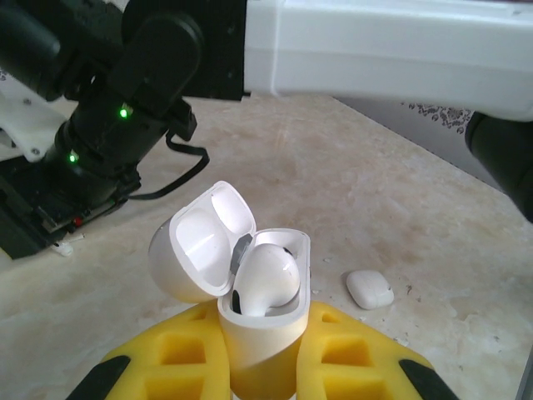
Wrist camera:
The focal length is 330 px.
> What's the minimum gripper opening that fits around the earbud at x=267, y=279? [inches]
0.6 inches
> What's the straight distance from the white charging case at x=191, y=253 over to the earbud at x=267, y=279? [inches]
0.7 inches
